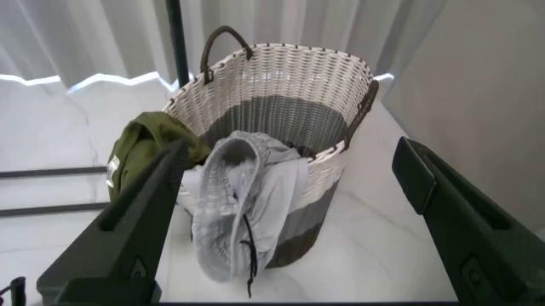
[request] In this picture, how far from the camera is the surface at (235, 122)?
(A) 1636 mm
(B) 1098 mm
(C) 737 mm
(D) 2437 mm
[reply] (C)
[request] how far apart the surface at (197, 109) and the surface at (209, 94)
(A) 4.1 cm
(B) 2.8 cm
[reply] (A)
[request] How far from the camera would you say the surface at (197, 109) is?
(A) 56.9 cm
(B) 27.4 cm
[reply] (A)
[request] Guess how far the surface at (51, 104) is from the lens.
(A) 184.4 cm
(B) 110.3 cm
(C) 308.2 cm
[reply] (B)
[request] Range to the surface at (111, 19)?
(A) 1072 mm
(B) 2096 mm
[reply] (A)
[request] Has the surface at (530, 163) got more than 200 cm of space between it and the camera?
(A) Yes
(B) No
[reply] (B)
